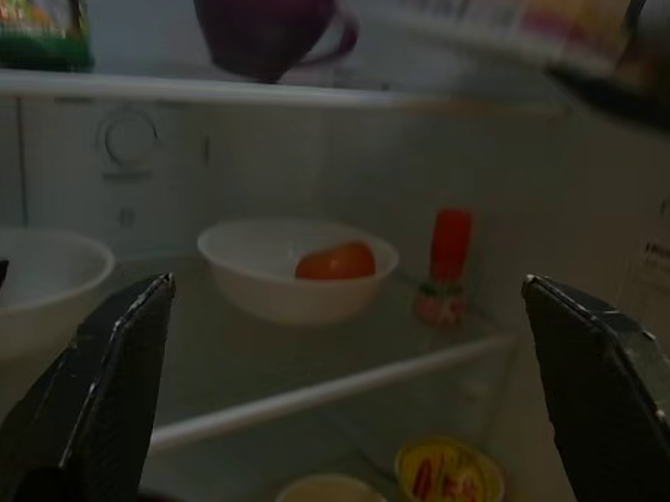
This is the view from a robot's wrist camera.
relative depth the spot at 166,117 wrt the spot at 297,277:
0.086 m.
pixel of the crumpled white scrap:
No crumpled white scrap in view.
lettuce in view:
No.
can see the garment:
No.
